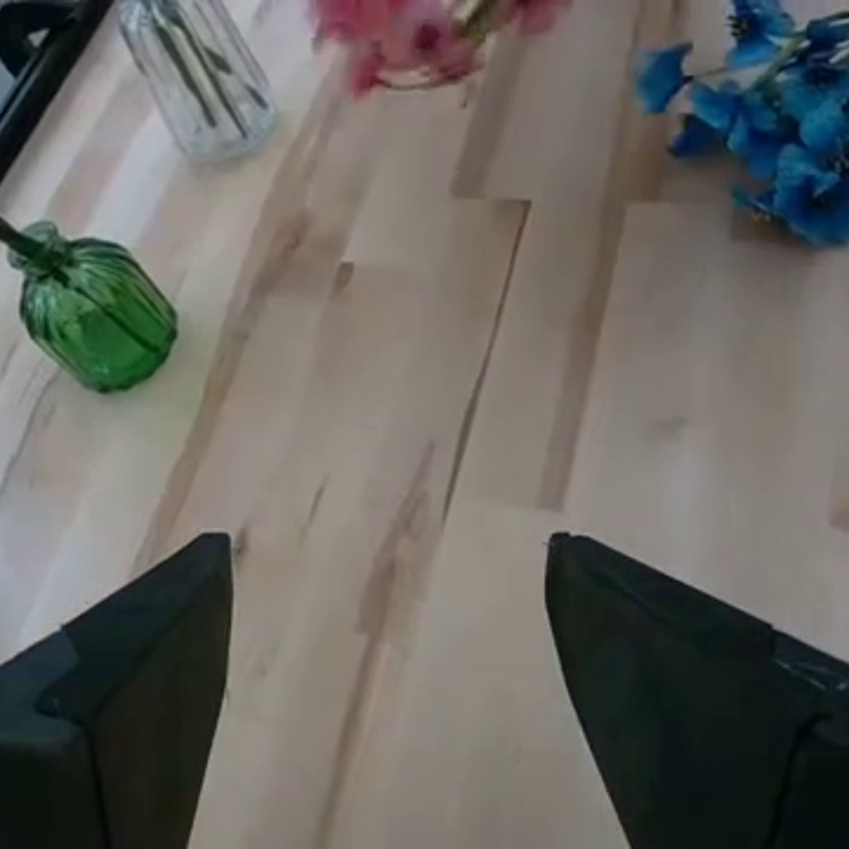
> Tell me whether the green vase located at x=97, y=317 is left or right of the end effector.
I'd say left.
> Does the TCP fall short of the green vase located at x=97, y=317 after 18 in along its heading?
No.
